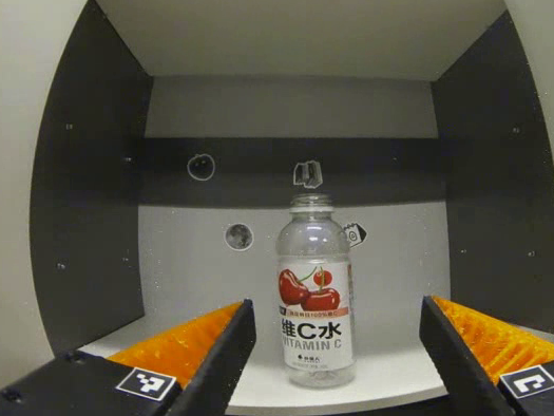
Q: From this vantage point, how far off is pixel (340,144)?
A: ~49.7 cm
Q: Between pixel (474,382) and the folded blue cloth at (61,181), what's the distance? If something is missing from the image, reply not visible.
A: not visible
Q: The cabinet at (298,22) is how far from pixel (321,162)? If something is missing from the image, reply not visible.
A: ~22.7 cm
Q: Identify the one closer to the camera: pixel (455,367) or pixel (447,13).
A: pixel (455,367)
